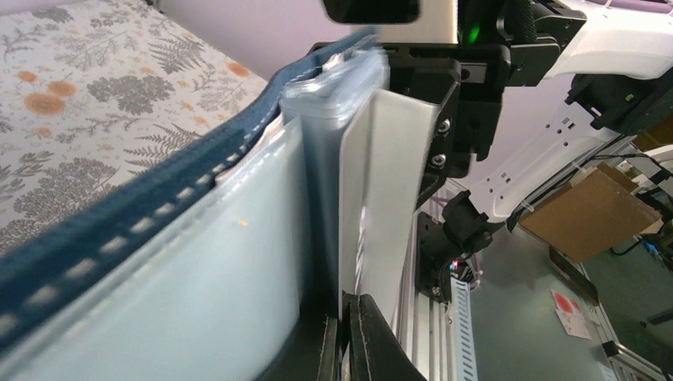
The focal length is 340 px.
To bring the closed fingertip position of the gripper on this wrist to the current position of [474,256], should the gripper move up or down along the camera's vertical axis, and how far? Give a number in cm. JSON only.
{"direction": "down", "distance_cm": 10.3}

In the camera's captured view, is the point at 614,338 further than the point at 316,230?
Yes

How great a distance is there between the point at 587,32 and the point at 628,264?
4.254 meters

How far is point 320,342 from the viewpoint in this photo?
0.066 m

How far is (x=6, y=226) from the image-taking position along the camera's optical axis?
1.089ft

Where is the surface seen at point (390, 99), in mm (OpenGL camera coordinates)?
(14, 23, -89)

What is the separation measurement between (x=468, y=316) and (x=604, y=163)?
1.803ft

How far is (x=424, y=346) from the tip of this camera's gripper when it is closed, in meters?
0.464

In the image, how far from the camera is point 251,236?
0.063 m

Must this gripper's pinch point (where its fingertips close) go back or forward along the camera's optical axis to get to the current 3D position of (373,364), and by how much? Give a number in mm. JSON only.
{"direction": "back", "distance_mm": 37}

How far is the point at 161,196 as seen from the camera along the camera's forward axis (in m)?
0.048

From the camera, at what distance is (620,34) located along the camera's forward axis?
28.3 centimetres

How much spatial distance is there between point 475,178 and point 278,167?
88.6 centimetres

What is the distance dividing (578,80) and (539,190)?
0.154 metres

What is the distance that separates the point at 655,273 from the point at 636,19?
4.730m

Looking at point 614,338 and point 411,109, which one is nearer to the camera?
point 411,109

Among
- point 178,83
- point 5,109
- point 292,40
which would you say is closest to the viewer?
point 5,109

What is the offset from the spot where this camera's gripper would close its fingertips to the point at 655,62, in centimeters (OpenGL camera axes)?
(30.0, 15.5, -22.8)

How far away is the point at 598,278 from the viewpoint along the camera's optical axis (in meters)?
2.805

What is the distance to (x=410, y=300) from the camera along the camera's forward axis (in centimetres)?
54.3

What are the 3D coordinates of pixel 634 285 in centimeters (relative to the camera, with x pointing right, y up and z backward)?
(272.3, -87.8, -311.8)

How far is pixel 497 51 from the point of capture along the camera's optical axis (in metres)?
0.159

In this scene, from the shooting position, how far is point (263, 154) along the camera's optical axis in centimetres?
6.1

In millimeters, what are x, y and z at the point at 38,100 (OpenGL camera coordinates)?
(-387, 115, -440)

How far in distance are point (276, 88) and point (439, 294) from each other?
1.872 feet

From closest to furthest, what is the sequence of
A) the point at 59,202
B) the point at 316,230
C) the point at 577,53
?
the point at 316,230 < the point at 577,53 < the point at 59,202

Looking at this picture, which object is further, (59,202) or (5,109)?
(5,109)
